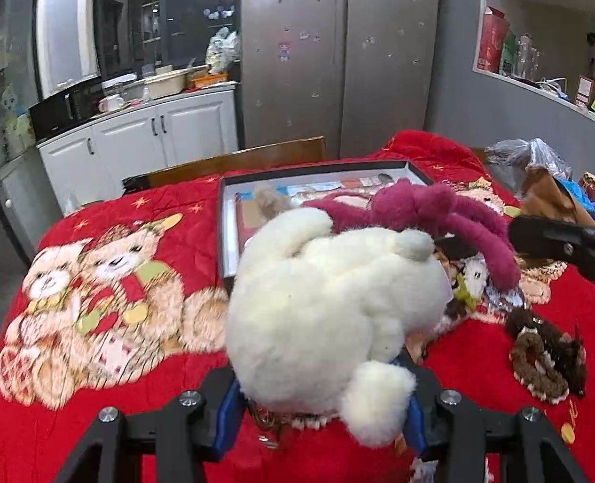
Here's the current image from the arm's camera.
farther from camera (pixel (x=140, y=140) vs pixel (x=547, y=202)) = pixel (x=140, y=140)
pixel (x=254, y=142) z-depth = 4.1 ft
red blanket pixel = (x=108, y=215)
